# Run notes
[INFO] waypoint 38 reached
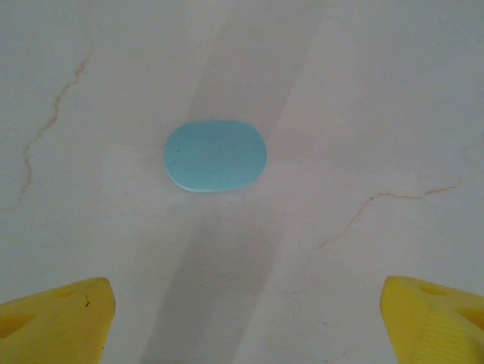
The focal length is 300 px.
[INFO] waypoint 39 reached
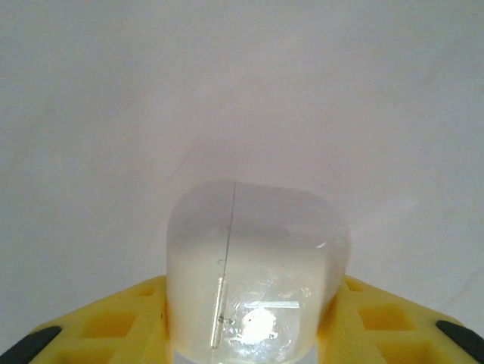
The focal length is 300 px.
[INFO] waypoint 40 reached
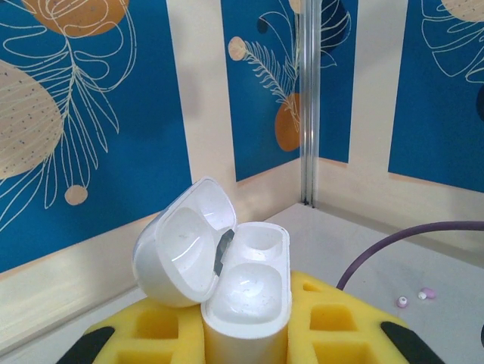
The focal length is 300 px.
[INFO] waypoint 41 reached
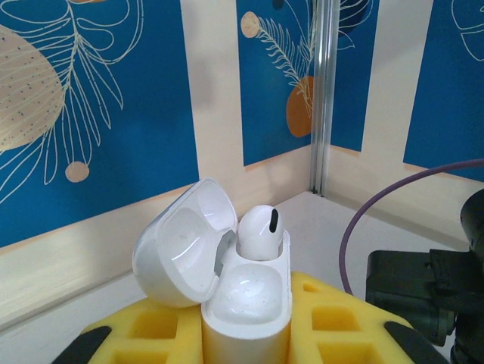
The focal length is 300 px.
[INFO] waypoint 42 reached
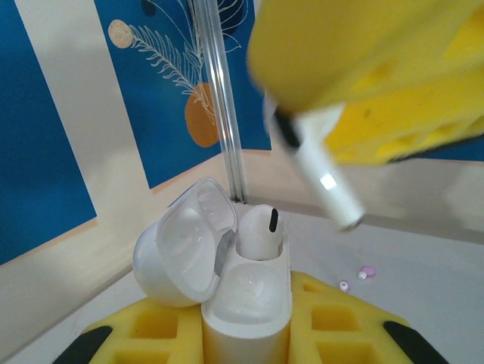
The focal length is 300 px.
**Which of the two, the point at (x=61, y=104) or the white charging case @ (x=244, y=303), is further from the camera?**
The point at (x=61, y=104).

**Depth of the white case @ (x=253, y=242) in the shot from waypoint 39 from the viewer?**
Roughly 7.3 cm.

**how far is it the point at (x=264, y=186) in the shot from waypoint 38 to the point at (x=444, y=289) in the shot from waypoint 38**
Roughly 12.6 cm.

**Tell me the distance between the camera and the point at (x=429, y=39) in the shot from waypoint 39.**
Roughly 18.7 cm.

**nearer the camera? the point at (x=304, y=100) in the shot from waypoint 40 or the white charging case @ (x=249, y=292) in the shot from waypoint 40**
The white charging case @ (x=249, y=292) in the shot from waypoint 40.

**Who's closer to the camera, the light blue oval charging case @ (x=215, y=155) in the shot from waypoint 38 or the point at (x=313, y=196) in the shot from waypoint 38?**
The light blue oval charging case @ (x=215, y=155) in the shot from waypoint 38.

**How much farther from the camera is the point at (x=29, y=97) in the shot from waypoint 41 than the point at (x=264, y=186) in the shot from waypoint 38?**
22.9 cm.

